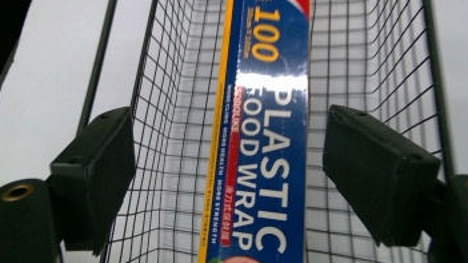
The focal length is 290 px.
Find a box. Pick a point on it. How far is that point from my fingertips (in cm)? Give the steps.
Where the fingertips would meet: at (227, 120), depth ≈ 11.2 cm
Box: at (270, 110), depth ≈ 15.6 cm
Ahead = object depth − fingertip depth = 15.6 − 11.2 = 4.4 cm
Right of the fingertips ≈ 2.6 cm
Down from the fingertips ≈ -0.3 cm
Straight-line distance = √(ahead² + right² + down²) = √(4.4² + 2.6² + (-0.3)²) = 5.1 cm
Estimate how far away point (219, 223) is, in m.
0.144
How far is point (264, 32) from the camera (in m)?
0.171
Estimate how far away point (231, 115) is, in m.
0.160
